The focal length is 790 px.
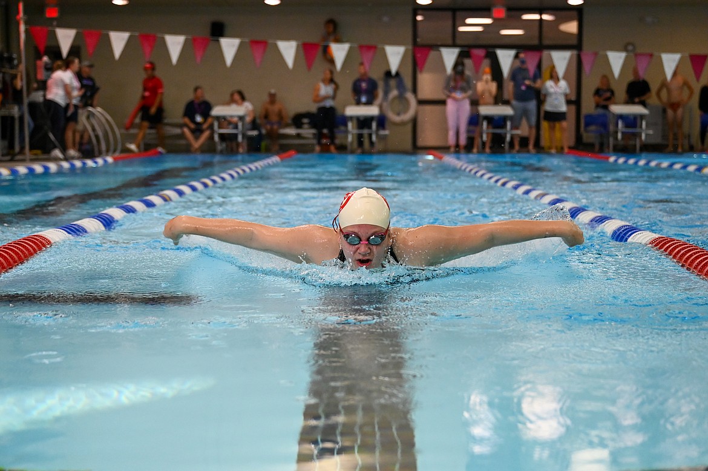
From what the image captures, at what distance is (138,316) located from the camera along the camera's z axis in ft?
10.9

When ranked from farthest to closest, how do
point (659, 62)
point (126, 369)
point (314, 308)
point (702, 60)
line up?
point (659, 62), point (702, 60), point (314, 308), point (126, 369)

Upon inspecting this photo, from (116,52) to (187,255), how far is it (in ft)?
31.1

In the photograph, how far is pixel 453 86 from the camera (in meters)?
15.8

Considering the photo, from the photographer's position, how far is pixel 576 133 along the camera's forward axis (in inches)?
746

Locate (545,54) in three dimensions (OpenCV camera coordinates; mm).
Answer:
(4549, -4291, 18812)

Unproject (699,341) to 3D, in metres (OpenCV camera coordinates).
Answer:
(1.25, 0.38, 2.86)

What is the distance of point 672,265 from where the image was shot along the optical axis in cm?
429

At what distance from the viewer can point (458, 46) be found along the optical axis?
18797 millimetres

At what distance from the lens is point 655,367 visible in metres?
2.58

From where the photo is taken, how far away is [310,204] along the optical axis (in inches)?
300

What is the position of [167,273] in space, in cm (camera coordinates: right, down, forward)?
(-100, 20, 425)

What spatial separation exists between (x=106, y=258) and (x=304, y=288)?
1468 mm

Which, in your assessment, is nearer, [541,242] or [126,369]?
[126,369]

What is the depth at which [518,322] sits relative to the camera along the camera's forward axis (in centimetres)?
319

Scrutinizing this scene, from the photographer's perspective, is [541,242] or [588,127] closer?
[541,242]

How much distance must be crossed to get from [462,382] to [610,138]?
15047 millimetres

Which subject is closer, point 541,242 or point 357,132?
point 541,242

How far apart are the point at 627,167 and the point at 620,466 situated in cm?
1077

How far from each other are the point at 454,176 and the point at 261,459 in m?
9.08

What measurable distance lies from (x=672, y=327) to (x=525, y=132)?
54.9 ft

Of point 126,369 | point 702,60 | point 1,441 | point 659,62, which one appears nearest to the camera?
point 1,441

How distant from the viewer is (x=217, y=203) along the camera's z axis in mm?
7715
